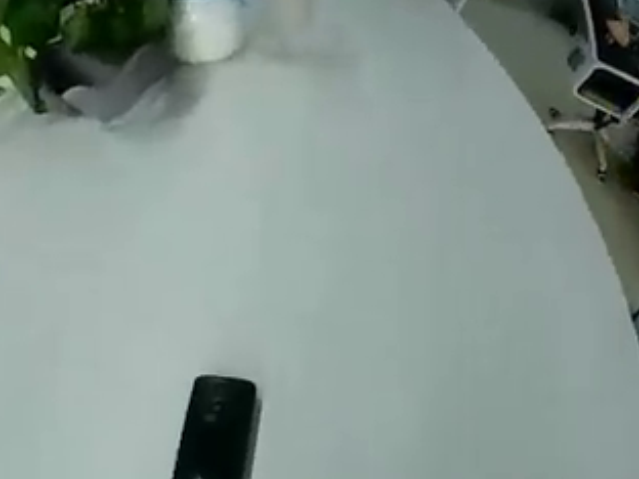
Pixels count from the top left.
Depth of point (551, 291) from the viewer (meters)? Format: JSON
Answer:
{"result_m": 0.315}
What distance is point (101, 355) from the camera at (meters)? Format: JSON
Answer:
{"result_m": 0.246}
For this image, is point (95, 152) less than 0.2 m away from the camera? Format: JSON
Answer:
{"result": false}
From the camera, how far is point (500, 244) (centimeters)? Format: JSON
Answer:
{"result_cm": 34.2}
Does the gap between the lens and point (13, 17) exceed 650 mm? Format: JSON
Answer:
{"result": false}
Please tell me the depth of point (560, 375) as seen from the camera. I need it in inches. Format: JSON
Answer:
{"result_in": 10.5}
